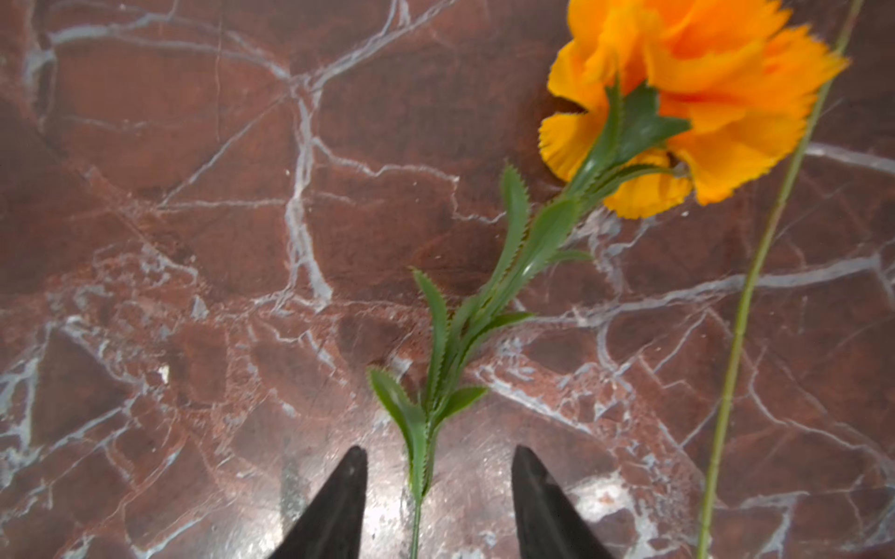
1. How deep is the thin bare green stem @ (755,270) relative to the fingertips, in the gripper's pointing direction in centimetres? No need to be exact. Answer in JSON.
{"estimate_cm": 6}
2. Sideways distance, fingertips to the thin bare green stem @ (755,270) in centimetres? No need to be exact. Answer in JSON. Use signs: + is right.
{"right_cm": 13}
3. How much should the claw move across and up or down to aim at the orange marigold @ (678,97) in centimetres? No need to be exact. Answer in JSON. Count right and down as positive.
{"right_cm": 6, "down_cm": -9}
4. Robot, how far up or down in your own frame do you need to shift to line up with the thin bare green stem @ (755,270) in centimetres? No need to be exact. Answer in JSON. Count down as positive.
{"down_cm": -3}
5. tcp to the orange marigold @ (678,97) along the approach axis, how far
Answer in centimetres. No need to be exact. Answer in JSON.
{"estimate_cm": 4}
